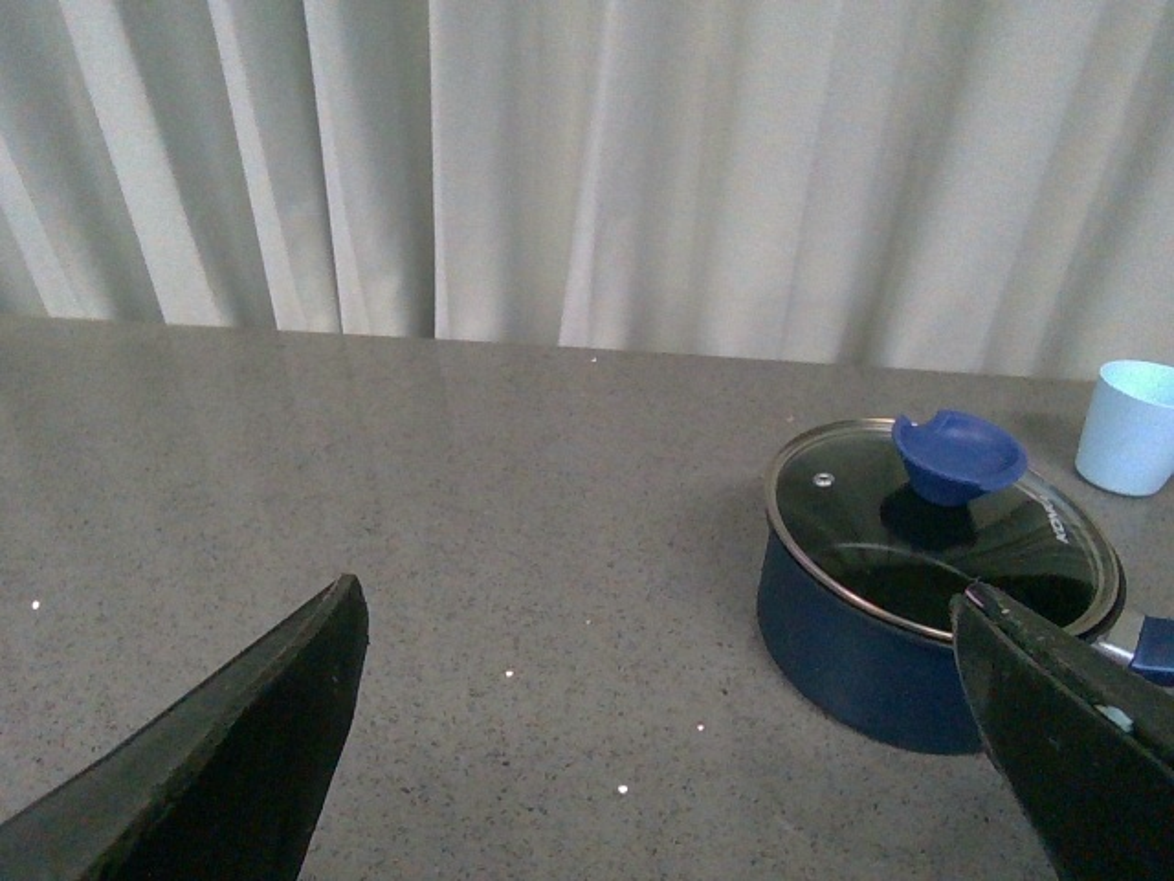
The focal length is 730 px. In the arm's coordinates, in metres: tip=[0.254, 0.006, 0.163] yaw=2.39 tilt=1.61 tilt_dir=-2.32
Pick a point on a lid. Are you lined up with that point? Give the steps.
Lid: at (1057, 560)
Spot straight below the gripper: below the picture
Gap right in the picture ≈ 0.226 m
Gap up in the picture ≈ 0.208 m
Picture right, in the arm's axes = (cos(yaw), sin(yaw)) = (cos(2.39), sin(2.39)) = (-0.731, 0.683)
Picture up, in the arm's axes = (-sin(yaw), cos(yaw)) = (-0.683, -0.731)
Move = gap right × picture right + gap up × picture up = 0.226 × (-0.731, 0.683) + 0.208 × (-0.683, -0.731) = (-0.307, 0.002) m
New position = tip + move = (0.254, 0.006) + (-0.307, 0.002) = (-0.053, 0.008) m
Length of the move = √((-0.307)² + 0.002²) = 0.307 m
Lined up (within 0.02 m)? 0.307 ≥ 0.02, so no
